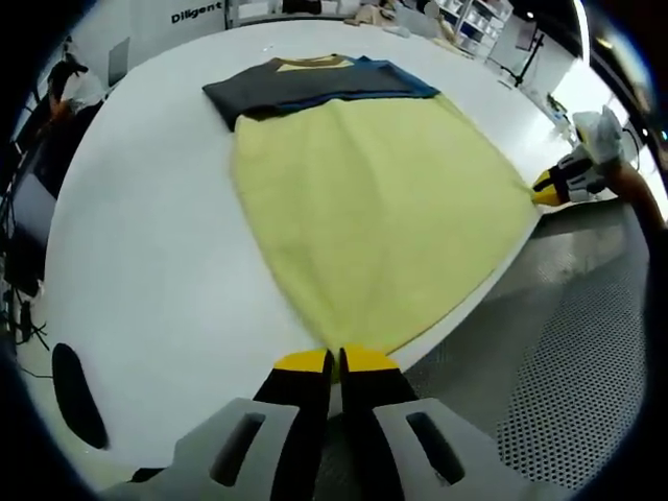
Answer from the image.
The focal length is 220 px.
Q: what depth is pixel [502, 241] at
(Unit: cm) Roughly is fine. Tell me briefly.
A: Approximately 18 centimeters.
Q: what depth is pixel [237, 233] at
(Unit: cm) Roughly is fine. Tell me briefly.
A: Approximately 14 centimeters.
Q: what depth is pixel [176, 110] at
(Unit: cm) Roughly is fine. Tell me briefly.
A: Approximately 20 centimeters.
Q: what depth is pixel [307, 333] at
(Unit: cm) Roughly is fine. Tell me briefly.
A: Approximately 13 centimeters.
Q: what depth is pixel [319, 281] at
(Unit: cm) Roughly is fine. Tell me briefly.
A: Approximately 14 centimeters.
